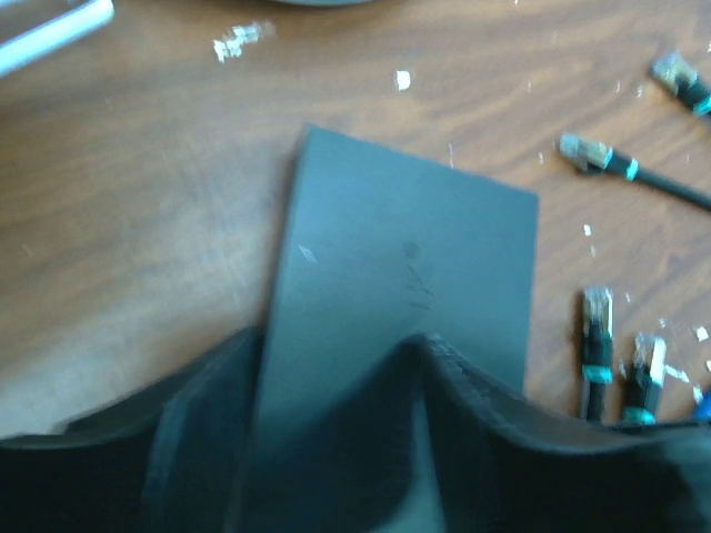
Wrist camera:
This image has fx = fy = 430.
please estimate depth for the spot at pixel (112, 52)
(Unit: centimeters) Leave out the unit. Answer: 15.0
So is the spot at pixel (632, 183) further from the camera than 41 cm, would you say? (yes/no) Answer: no
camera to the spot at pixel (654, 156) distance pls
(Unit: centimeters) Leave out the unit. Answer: 24.5
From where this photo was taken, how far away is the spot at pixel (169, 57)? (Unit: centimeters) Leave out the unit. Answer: 15.6
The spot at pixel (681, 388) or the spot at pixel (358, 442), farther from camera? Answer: spot at pixel (681, 388)
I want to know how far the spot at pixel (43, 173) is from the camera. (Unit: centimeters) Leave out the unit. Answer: 13.9
